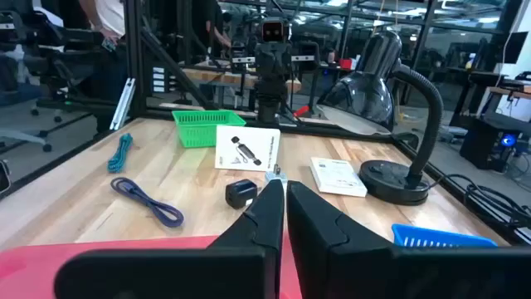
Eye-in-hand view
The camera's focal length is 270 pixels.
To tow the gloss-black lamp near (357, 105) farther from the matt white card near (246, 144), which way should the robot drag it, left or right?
right

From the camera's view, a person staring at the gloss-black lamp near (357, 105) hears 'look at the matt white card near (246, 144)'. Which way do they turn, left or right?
left

